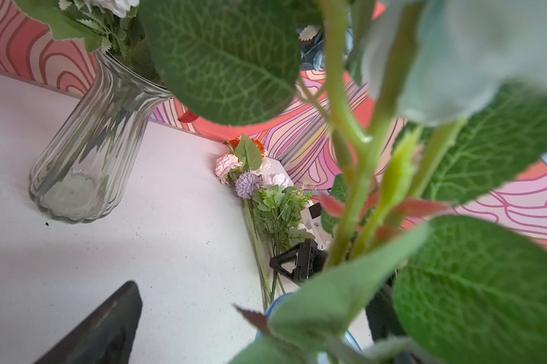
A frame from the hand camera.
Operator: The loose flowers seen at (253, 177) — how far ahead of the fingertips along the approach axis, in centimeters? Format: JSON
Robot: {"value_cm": 40.3}
